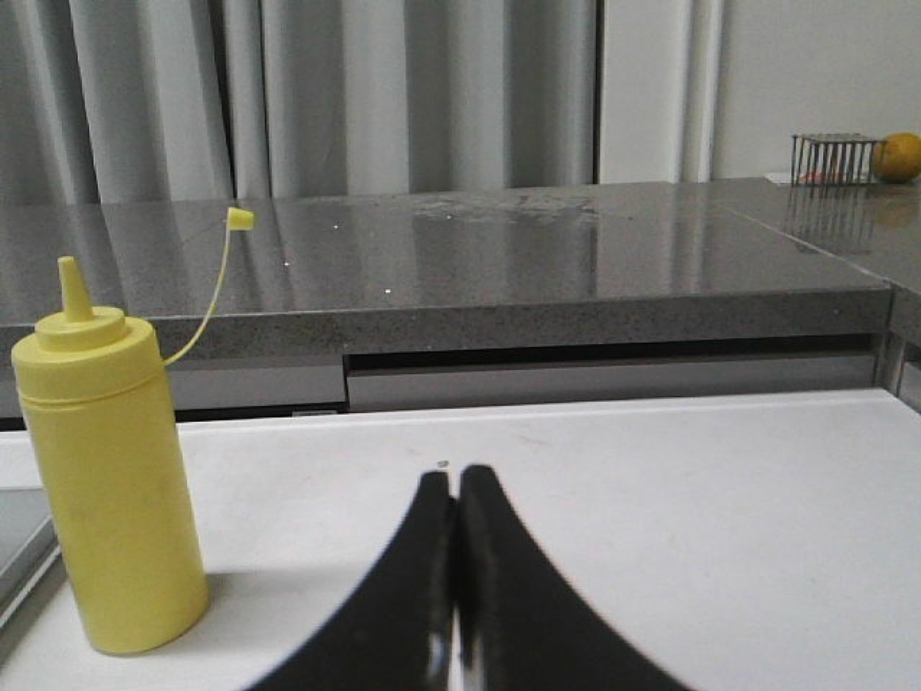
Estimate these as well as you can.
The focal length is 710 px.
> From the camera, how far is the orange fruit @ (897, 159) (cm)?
roughly 102.8 cm
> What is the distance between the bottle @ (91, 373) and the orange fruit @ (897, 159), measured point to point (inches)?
roughly 43.3 in
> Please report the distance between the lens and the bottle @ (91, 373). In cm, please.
roughly 31.5 cm
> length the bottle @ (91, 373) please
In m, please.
roughly 0.197 m
